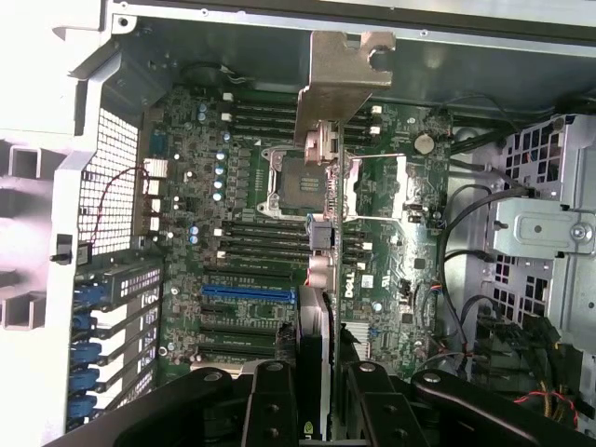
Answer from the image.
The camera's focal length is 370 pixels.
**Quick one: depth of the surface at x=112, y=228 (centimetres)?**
About 30.4 cm.

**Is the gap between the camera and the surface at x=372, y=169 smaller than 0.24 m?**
No.

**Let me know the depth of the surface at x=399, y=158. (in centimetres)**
About 33.0 cm.

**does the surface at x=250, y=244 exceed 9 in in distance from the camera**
Yes.

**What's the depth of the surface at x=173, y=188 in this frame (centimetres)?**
About 37.4 cm.

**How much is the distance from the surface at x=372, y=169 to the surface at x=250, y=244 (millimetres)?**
About 147 mm.

